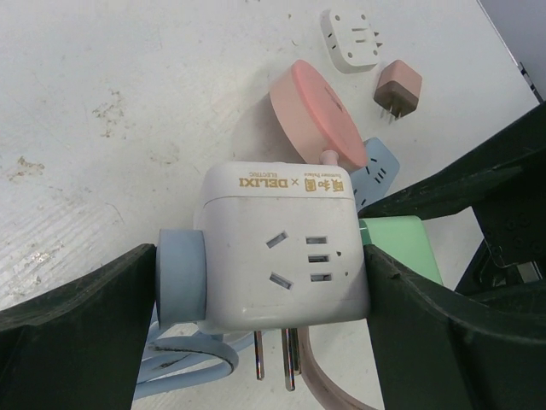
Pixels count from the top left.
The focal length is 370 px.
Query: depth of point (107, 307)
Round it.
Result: Close to 10 cm.
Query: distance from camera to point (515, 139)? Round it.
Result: Roughly 16 cm from the viewpoint.
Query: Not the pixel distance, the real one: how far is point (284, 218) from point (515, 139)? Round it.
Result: roughly 11 cm
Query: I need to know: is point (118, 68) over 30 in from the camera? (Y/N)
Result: N.
